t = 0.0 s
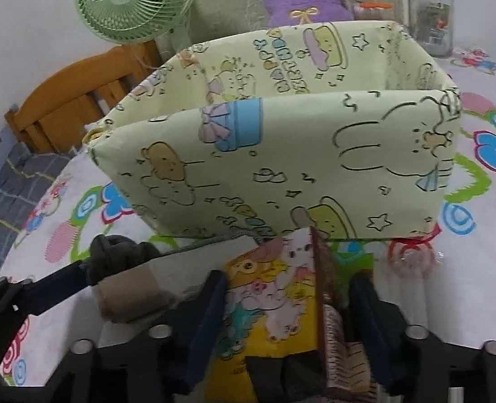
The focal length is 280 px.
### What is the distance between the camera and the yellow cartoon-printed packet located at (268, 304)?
About 3.8 in.

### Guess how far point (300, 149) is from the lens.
Somewhere near 4.4 in.

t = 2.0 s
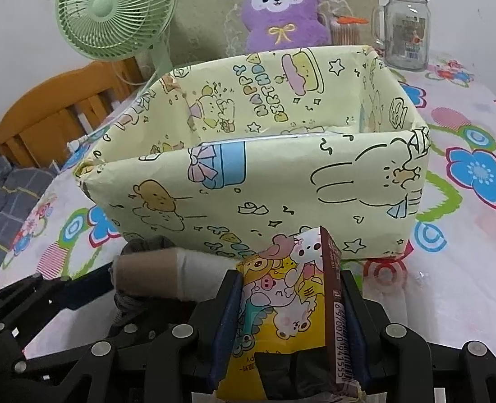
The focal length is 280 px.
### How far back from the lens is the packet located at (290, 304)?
Around 3.8 in.

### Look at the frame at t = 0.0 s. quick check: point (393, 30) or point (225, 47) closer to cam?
Point (393, 30) is closer to the camera.

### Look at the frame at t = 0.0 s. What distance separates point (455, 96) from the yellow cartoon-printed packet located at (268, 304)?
Somewhere around 4.2 in.

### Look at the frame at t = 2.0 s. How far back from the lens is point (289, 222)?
5.6 in.

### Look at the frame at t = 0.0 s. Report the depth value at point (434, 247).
Somewhere near 5.4 in.

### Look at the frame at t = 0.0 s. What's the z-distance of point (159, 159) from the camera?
The depth is 5.1 in.

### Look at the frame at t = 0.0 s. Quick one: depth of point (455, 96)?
Point (455, 96) sits about 3.1 in away.

